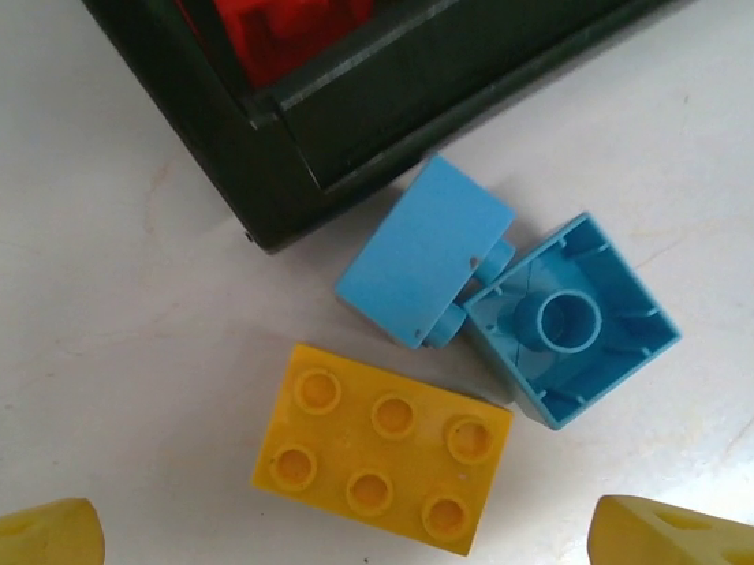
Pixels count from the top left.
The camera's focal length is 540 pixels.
(1) Scanning this photo from top to bottom, which of the light blue lego seen at (439, 239) or the yellow brick seen at (381, 449) do you reach last?
Solution: The yellow brick
(2) Which of the light blue lego seen at (439, 239) or the yellow brick seen at (381, 449) survives longer if the picture is cropped upward from its bottom?
Solution: The light blue lego
